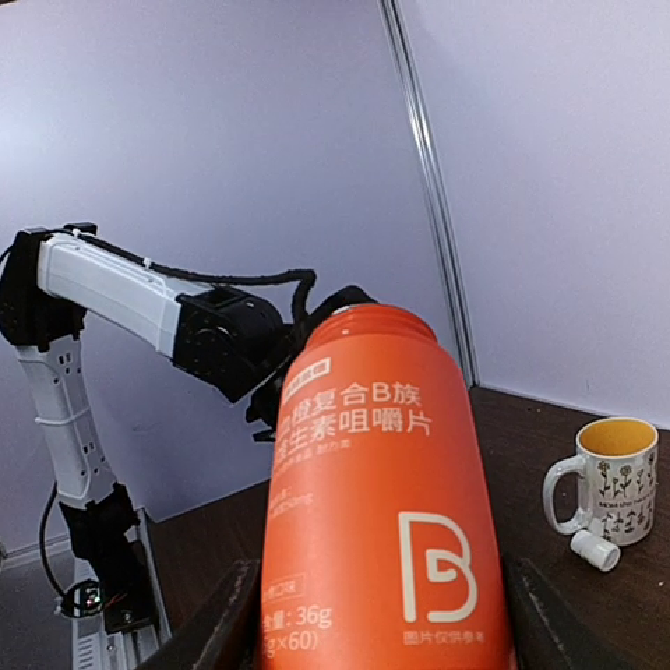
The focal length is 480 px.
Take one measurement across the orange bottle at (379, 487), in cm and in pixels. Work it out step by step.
Physical size ≈ 4.6 cm
Opposite edges: (271, 487), (485, 487)
Size in the image = 485 - 271 = 214 px
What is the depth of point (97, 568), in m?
0.473
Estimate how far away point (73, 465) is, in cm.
43.6
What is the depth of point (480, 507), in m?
0.092
